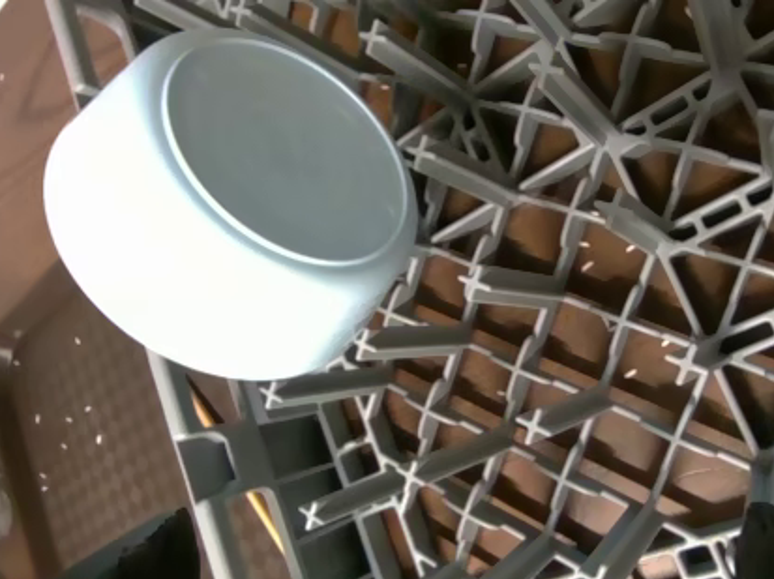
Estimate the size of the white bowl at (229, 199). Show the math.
Real size ~ 10.7 cm
Opposite edges: (128, 334), (331, 76)
Size in pixels = sqrt((331 - 128)**2 + (334 - 76)**2) = 328 px
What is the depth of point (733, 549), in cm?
24.4
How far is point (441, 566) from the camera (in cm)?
30.2
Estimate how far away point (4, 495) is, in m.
0.517
